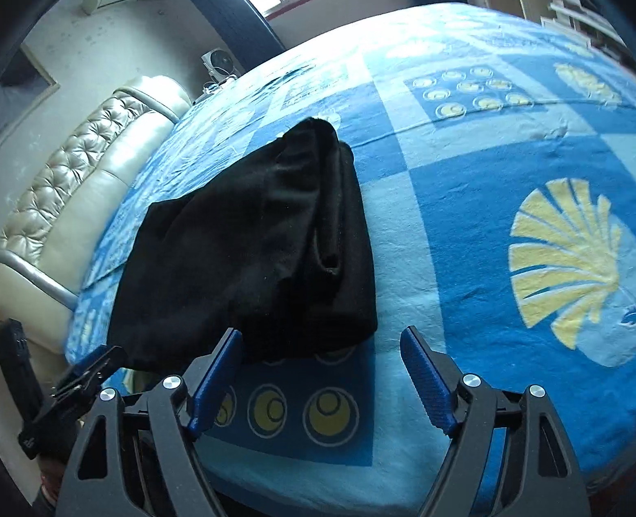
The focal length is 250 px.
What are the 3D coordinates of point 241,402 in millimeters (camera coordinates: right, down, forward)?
(-56, 102, 151)

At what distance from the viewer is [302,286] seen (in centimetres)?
11.4

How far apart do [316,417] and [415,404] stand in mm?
58

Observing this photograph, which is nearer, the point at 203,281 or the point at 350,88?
the point at 203,281

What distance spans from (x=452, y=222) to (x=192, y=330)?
181 millimetres

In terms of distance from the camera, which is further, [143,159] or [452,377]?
[143,159]

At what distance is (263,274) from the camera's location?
0.418 feet

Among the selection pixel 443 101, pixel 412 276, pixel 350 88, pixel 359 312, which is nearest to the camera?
pixel 359 312

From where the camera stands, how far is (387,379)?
120 millimetres

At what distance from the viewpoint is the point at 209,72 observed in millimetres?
1811

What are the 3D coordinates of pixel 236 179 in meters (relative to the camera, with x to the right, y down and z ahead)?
(-0.069, -0.067, 0.197)

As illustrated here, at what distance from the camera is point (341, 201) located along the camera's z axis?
0.467 feet

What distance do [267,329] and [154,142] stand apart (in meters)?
1.54

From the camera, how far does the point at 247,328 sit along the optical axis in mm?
120

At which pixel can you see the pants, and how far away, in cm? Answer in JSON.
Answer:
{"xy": [254, 236], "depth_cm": 16.2}

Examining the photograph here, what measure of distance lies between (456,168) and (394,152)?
0.206 feet

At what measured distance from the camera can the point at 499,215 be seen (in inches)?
5.22

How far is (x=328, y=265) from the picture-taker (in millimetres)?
121
